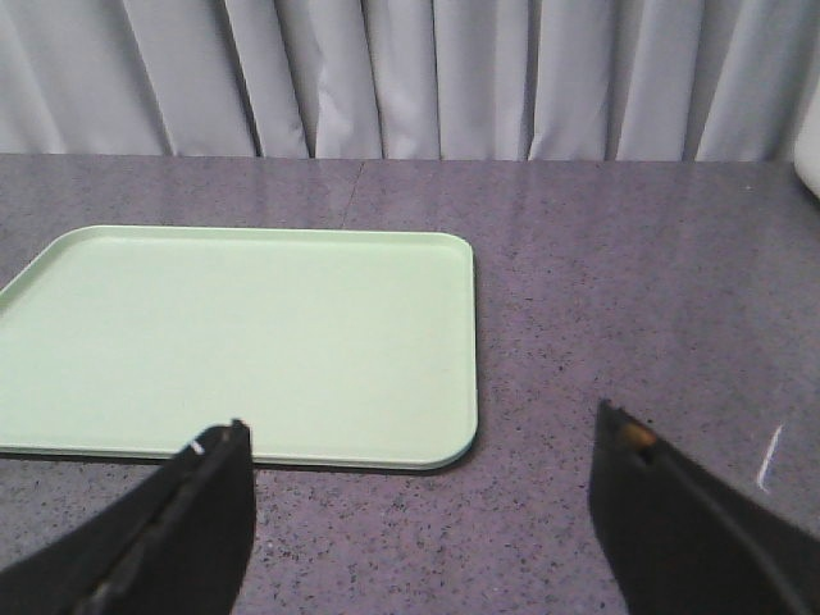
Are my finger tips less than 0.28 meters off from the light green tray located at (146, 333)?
No
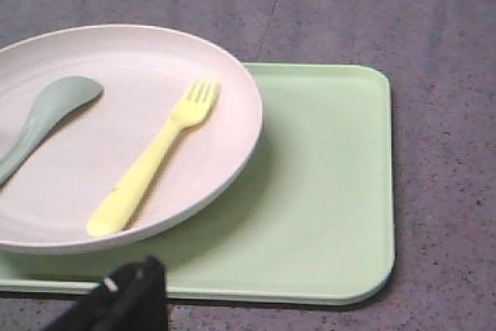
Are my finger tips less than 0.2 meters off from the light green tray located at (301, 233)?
No
